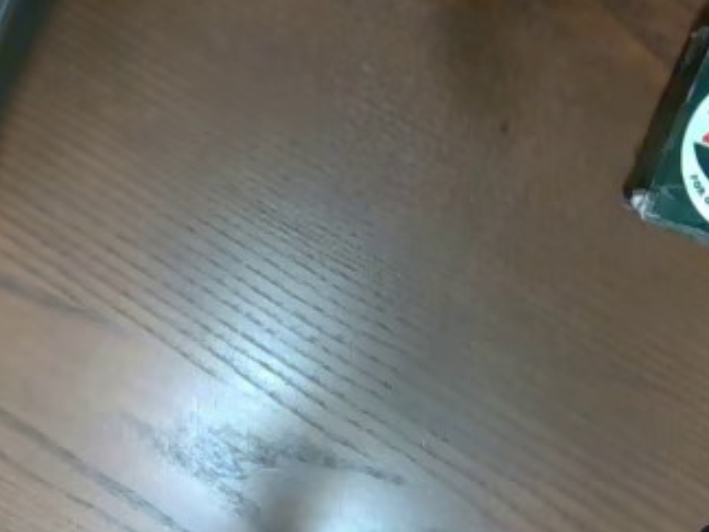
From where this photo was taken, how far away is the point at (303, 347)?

The camera is 29.1 centimetres from the point at (303, 347).

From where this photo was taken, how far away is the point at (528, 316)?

The camera is 27.9 centimetres from the point at (528, 316).

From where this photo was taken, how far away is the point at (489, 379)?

The camera is 28.5 centimetres from the point at (489, 379).

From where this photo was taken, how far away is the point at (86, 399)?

The camera is 30.7 centimetres from the point at (86, 399).

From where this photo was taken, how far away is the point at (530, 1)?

The camera is 25.8 centimetres from the point at (530, 1).

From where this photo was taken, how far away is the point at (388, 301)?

The camera is 28.4 centimetres from the point at (388, 301).

